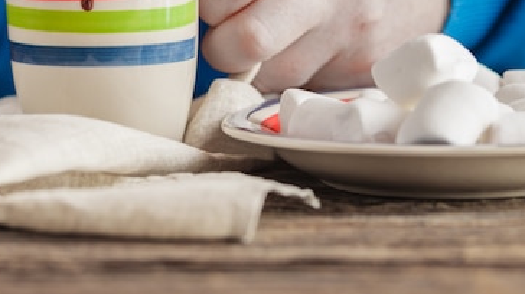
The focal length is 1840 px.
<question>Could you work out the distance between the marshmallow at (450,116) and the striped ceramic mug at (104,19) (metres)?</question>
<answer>0.15 m</answer>
